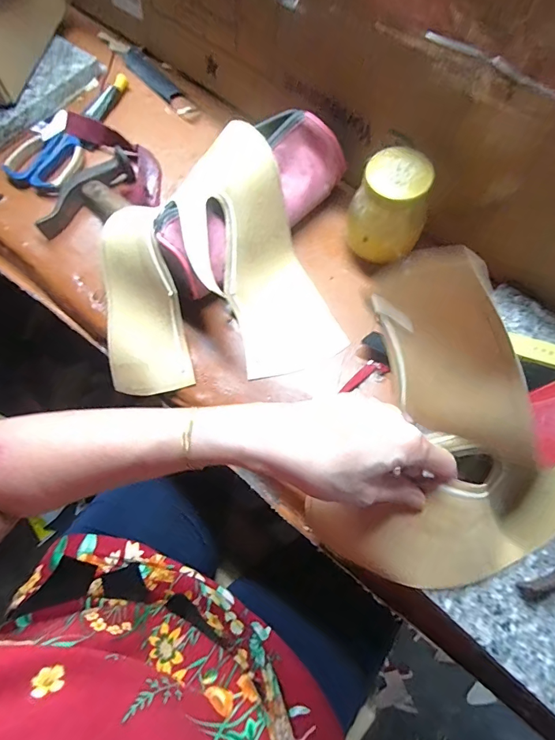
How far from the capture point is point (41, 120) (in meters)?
0.469

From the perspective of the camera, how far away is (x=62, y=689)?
0.653 feet

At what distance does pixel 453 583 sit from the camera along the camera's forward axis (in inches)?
10.98

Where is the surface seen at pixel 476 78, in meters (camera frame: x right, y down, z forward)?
(0.134, -0.196, 0.265)

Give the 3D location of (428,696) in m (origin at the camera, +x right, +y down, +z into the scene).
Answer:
(0.298, 0.641, 0.775)

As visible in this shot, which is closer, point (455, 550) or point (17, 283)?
point (455, 550)

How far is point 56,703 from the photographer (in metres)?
0.193

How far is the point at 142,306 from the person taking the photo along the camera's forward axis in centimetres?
36.9

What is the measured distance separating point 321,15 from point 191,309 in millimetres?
276

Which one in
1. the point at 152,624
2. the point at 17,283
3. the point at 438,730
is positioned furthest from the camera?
the point at 438,730

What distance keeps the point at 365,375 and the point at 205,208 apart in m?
0.208

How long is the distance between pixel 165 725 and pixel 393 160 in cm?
41.6

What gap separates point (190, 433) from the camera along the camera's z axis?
222 millimetres

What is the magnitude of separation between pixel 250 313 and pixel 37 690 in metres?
0.294

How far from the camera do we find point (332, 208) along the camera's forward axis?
42.1cm

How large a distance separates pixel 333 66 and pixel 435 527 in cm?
40.5

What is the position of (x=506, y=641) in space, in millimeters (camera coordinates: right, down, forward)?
(158, 187, 271)

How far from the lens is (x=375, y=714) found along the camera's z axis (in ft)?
2.509

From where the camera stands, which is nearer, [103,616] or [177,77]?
[103,616]

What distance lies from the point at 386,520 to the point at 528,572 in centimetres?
10.9

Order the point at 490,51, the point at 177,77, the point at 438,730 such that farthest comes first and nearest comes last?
the point at 438,730 → the point at 177,77 → the point at 490,51

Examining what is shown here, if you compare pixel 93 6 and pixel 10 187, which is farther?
pixel 93 6

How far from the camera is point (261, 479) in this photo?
0.356 metres
